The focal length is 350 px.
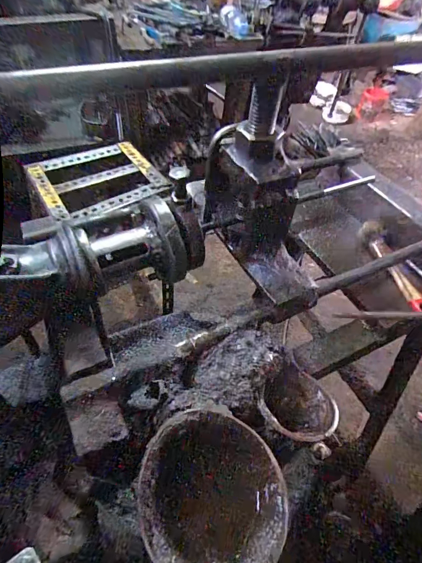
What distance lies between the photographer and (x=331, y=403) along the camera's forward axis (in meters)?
0.355

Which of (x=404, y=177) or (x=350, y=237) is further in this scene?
(x=404, y=177)

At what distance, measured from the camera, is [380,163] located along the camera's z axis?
1927 mm

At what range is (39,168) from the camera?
0.772 m

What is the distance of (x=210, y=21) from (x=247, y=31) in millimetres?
135

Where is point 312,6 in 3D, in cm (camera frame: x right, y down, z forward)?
(36.6, -99.4, 125.4)

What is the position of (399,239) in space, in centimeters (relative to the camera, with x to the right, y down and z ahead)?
(27.5, -6.1, 50.7)

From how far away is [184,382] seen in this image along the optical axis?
0.318 meters

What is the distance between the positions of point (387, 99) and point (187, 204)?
2603 millimetres

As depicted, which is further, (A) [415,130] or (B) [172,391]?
(A) [415,130]

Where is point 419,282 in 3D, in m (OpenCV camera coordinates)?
(0.293, 0.001, 0.487)

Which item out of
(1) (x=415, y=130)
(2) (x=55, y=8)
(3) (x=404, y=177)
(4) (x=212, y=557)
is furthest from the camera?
(1) (x=415, y=130)

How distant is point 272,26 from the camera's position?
1229 millimetres

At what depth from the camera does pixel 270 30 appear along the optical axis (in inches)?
48.96

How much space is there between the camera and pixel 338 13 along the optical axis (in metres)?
1.306

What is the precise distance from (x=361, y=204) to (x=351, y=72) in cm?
223.8

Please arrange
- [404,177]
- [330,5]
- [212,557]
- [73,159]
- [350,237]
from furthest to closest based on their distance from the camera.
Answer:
[404,177]
[330,5]
[73,159]
[350,237]
[212,557]

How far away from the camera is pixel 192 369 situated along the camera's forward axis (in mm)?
325

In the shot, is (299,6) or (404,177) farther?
(404,177)

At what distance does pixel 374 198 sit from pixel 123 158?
1.927 feet

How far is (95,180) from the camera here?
753mm

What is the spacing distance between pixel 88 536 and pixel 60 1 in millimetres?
1460

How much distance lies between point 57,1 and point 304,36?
0.866 metres
